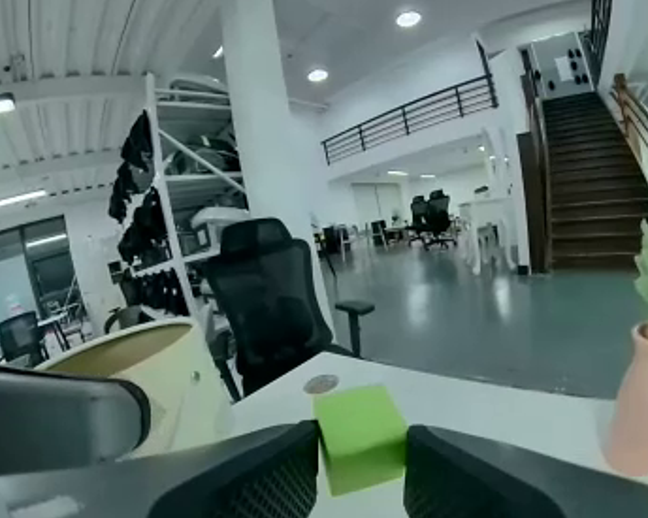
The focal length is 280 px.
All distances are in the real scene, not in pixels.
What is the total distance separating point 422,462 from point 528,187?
2.66m

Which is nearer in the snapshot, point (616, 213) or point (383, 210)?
point (616, 213)

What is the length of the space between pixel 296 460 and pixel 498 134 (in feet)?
11.04

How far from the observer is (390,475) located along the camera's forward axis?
8.8 cm

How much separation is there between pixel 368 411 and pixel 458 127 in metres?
6.44

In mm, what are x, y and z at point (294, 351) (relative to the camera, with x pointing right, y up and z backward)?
(-145, -435, -1314)

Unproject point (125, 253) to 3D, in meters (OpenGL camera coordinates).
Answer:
(-1.792, 0.078, -2.373)

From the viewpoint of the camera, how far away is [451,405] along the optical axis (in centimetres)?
29.6

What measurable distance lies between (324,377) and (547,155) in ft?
13.81

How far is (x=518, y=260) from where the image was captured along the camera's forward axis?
217.9 centimetres

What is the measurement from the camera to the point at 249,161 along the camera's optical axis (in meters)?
1.50

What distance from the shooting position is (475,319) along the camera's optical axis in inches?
67.26

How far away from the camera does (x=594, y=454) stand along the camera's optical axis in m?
0.15

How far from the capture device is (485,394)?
0.29 metres

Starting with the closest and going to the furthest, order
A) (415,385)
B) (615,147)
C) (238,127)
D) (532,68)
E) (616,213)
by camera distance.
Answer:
(415,385)
(238,127)
(616,213)
(615,147)
(532,68)

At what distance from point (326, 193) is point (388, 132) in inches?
81.56

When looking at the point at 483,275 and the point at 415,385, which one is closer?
the point at 415,385

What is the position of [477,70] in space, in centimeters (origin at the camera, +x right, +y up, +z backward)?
(317.0, 420.6, -510.3)

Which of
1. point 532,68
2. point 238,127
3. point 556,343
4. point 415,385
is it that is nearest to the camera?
point 415,385

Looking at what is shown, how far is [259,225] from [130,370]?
4.120ft

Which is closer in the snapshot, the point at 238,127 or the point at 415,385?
the point at 415,385

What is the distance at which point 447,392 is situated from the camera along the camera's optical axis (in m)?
0.32

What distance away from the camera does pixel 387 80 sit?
6.27m
